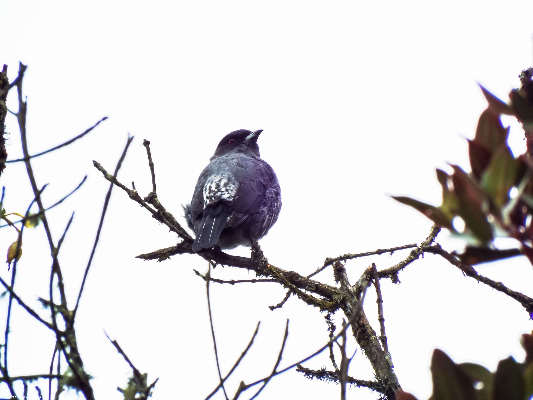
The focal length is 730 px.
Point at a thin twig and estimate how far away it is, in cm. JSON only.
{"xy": [100, 224], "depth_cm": 83.8}
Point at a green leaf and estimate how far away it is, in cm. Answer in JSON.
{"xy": [472, 205], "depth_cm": 73.2}
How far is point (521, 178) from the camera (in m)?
0.74
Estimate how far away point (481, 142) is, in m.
0.76
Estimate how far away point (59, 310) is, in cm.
84.5
